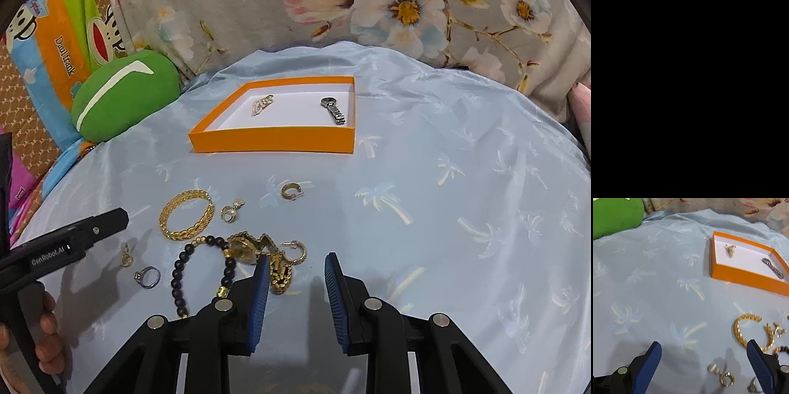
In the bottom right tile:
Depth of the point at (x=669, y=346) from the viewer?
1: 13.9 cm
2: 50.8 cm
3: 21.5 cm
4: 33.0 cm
1: 13.9 cm
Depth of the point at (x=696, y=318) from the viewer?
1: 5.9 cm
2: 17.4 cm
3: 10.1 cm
2: 17.4 cm
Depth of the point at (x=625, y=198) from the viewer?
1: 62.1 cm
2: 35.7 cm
2: 35.7 cm
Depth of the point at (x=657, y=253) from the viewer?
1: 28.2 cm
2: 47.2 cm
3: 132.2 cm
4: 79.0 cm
1: 28.2 cm
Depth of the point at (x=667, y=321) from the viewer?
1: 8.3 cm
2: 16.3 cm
2: 16.3 cm
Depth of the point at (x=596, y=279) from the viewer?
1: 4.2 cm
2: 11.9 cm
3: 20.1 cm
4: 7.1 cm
3: 20.1 cm
